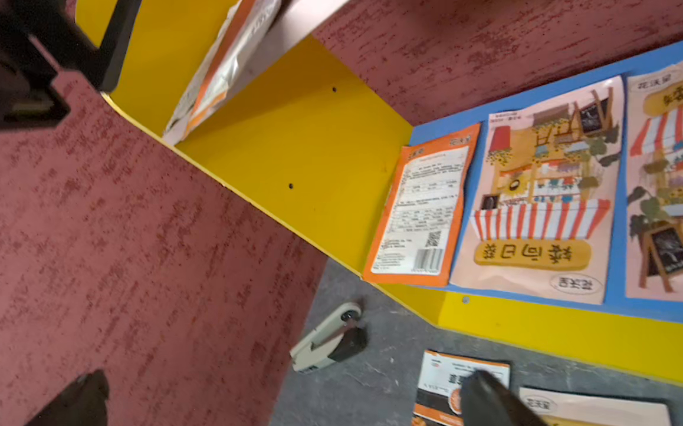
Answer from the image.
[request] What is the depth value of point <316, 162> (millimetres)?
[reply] 448 millimetres
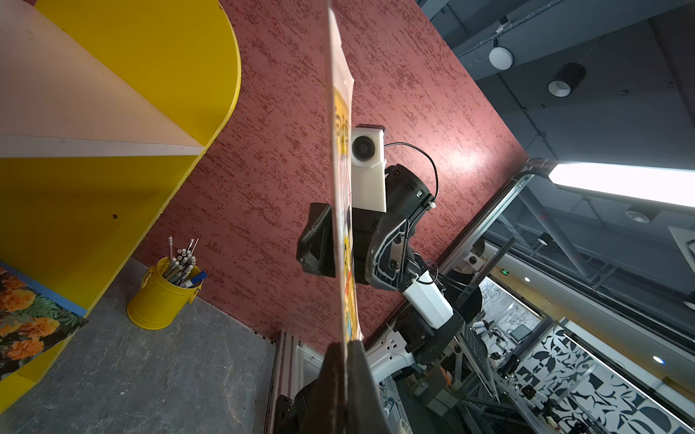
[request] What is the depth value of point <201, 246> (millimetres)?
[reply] 695 millimetres
